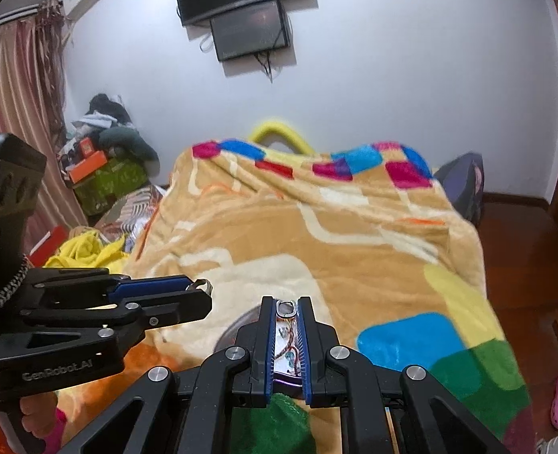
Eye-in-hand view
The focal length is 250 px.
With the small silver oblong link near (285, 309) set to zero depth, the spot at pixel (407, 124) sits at 41.1 in.
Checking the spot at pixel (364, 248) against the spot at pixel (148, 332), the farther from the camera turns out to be the spot at pixel (364, 248).
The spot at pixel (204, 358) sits 8.3 in from the camera.
